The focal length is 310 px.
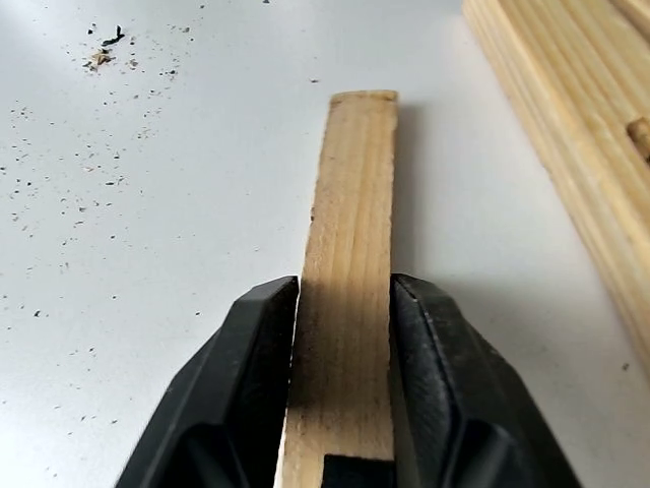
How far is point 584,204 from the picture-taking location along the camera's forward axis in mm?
101

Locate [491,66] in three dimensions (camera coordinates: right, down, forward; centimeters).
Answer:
(7.3, -9.2, 14.3)

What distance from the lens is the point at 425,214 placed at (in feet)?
0.387

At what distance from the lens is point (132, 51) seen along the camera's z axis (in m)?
0.175

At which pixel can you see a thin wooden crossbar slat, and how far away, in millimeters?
(350, 224), 101 millimeters

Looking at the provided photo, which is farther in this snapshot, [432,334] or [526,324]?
[526,324]

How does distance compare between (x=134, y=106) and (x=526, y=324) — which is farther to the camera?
(x=134, y=106)

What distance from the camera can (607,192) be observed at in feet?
0.299

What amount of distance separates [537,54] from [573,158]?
0.151ft

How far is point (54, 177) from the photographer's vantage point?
5.59 inches

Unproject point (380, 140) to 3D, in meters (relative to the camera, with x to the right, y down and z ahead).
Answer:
(0.017, -0.046, 0.116)

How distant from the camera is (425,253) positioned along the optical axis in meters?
0.112

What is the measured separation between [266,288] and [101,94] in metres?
0.163

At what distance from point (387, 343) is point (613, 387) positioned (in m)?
0.068

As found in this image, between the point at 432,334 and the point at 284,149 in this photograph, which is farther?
the point at 284,149

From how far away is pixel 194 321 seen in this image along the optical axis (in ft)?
0.355

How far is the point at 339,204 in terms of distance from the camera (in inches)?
4.18

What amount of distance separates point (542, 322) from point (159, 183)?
0.156m
